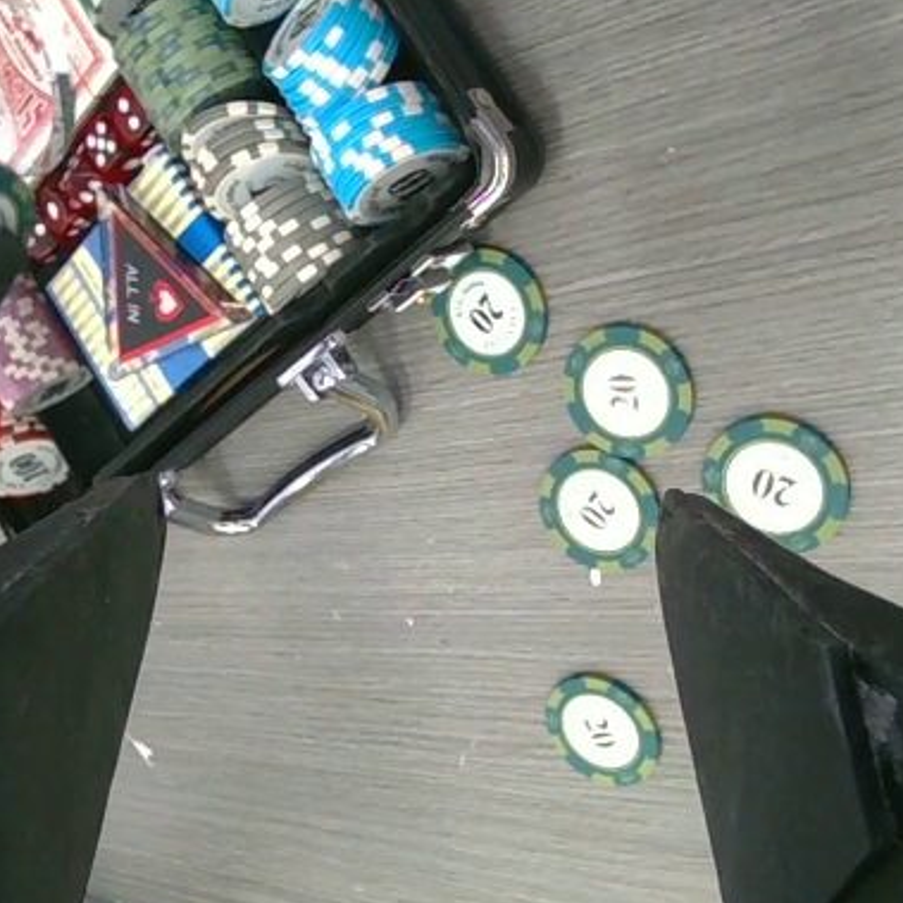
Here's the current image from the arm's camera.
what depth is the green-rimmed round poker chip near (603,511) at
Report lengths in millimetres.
315 millimetres
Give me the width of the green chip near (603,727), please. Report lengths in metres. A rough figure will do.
0.04 metres
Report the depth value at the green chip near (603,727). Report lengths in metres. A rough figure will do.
0.34 metres
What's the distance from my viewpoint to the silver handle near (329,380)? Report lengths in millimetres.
324 millimetres
